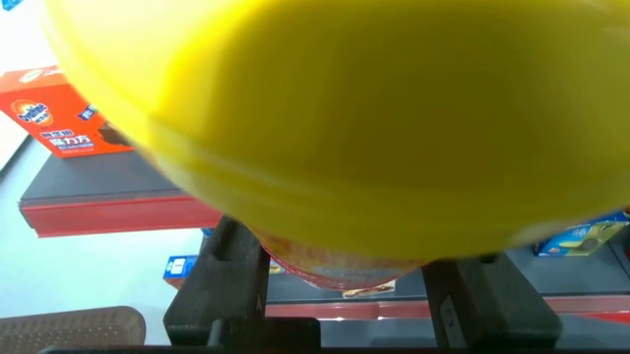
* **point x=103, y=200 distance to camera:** 342 millimeters
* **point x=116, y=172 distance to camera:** 366 millimeters
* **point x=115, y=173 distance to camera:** 365 millimeters
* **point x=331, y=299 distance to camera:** 644 millimeters
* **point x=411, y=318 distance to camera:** 647 millimeters
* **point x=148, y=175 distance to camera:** 356 millimeters
